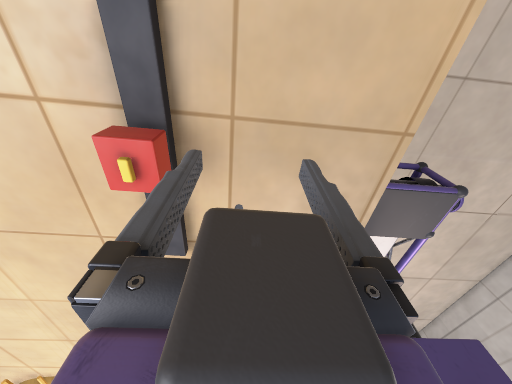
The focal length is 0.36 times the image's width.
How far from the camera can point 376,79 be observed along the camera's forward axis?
0.733ft

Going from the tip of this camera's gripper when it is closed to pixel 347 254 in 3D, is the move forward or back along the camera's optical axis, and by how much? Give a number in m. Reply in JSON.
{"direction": "back", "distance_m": 0.080}

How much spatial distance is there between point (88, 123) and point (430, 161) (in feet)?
4.641

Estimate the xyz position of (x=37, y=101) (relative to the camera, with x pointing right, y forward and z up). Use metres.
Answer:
(-0.249, 0.230, 0.103)

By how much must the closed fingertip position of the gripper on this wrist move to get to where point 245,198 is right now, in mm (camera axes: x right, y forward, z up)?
(-13, 143, -33)

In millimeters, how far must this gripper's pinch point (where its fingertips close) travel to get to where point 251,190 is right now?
137

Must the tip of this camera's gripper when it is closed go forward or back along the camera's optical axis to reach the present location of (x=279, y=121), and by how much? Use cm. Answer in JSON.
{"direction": "forward", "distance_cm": 8.0}

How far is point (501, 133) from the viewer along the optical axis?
1.001 metres

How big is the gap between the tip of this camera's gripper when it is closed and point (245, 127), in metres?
0.101

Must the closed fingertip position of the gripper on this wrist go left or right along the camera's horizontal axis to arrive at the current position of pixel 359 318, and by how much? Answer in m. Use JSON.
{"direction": "right", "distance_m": 0.019}

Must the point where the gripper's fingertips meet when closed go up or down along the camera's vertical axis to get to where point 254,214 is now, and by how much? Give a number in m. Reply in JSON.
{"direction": "down", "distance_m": 0.029}

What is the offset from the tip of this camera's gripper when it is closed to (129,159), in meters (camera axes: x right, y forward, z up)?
(-0.117, 0.024, 0.007)

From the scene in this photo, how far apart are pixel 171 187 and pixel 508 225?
215.5cm

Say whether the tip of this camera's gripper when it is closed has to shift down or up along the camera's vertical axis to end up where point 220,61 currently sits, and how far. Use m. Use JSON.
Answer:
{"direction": "up", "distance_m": 0.114}

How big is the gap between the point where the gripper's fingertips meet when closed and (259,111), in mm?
103

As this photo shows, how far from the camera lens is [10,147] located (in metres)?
0.259

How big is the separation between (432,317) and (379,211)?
244.6cm

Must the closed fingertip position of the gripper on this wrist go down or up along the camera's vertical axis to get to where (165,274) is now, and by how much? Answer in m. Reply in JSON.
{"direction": "down", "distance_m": 0.047}

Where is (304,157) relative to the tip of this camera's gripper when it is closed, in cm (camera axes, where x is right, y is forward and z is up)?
(6.9, 10.7, 2.4)

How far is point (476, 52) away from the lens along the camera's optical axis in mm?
813
